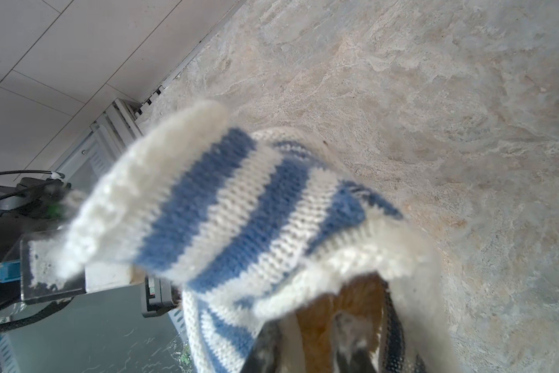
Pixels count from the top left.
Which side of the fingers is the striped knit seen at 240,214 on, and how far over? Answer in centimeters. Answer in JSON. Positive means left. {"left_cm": 1.3}
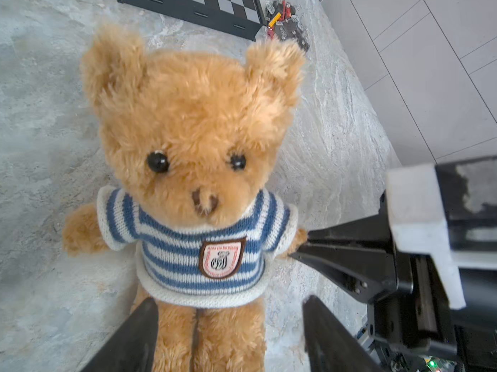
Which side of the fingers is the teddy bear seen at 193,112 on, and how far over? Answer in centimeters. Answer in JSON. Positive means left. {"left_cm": 1.9}
